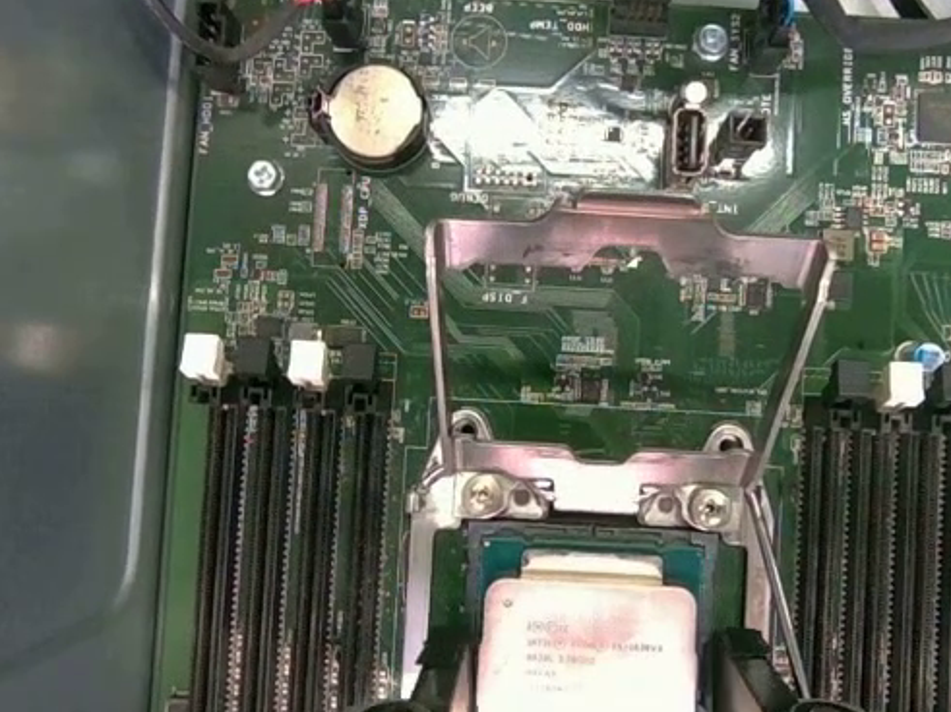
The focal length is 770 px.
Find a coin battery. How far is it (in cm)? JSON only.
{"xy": [370, 117], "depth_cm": 16.0}
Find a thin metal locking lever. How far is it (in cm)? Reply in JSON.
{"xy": [785, 618], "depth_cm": 15.9}
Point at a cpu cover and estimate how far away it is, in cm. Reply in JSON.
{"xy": [632, 233], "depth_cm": 16.4}
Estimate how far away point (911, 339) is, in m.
0.164
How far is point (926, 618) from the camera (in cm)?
15.7
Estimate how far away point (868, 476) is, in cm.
16.0
